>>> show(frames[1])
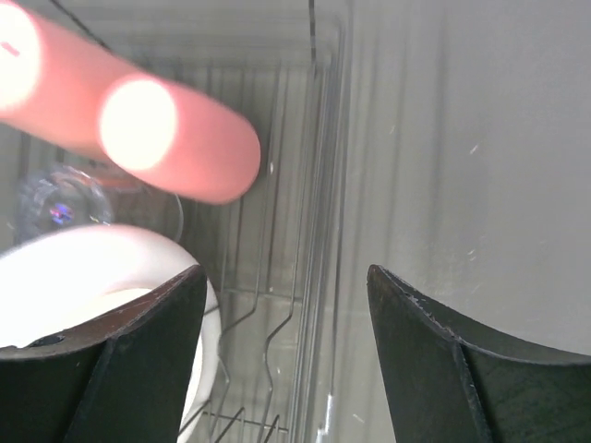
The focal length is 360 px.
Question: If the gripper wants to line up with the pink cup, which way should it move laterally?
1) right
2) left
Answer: 2

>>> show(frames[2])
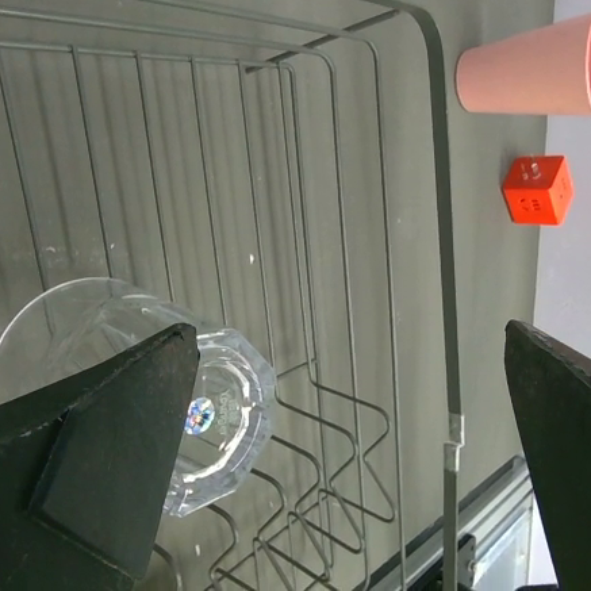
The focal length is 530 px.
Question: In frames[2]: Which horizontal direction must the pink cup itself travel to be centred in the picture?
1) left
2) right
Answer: 1

